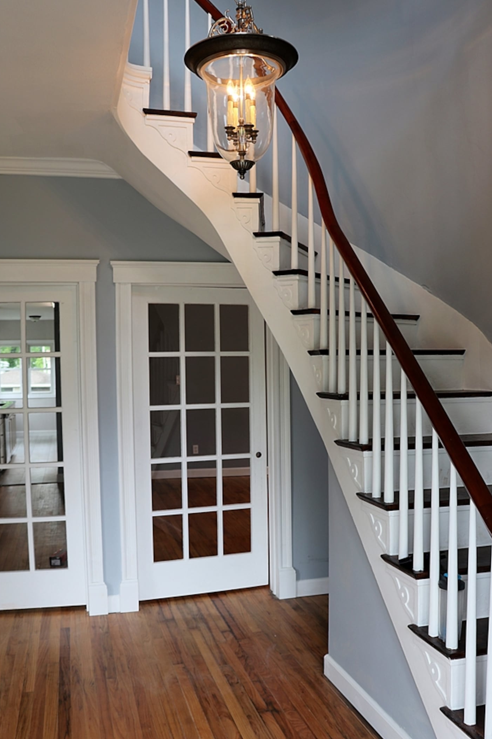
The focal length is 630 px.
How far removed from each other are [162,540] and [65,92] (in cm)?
268

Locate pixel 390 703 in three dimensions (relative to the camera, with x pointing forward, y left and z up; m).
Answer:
(2.52, -0.59, -1.36)

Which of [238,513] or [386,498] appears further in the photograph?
[238,513]

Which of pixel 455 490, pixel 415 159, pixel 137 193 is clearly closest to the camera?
pixel 455 490

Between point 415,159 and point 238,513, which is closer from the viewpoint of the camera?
point 415,159

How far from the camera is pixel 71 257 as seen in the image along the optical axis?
385cm

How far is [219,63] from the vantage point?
193 centimetres

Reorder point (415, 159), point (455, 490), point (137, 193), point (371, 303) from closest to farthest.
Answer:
point (455, 490) < point (371, 303) < point (415, 159) < point (137, 193)

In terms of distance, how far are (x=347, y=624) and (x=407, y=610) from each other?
0.72 m

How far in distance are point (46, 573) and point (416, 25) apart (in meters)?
3.66

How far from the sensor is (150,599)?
13.2 feet

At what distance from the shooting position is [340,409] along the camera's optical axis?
2.70 m

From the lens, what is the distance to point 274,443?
13.6 feet

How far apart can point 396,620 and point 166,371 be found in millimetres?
2247

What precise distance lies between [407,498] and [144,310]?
2.30m

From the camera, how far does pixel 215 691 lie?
2947 millimetres

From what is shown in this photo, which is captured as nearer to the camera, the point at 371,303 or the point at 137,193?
the point at 371,303

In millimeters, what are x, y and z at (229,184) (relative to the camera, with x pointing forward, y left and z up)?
(3180, 81, 924)

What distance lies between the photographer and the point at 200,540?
4147 mm

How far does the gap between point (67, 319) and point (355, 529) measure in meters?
2.20

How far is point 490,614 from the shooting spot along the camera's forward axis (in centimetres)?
185

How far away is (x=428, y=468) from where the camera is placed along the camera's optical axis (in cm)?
267

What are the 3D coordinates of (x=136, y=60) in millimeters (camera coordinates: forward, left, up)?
(3843, 662, 1863)
